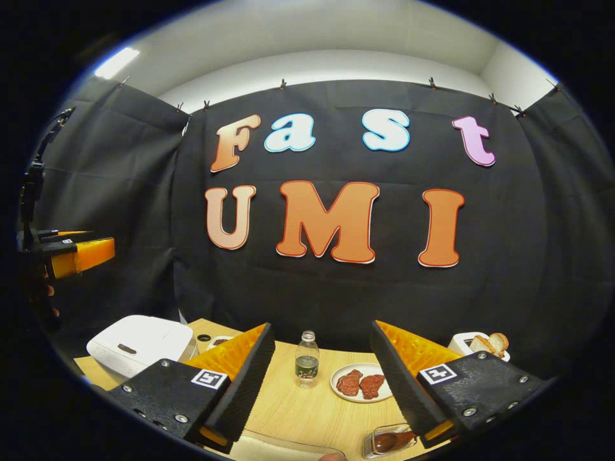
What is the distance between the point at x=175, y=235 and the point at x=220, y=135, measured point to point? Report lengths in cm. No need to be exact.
64
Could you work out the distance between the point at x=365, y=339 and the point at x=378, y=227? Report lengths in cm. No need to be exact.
48
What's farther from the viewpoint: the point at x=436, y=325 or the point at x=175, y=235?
point at x=175, y=235
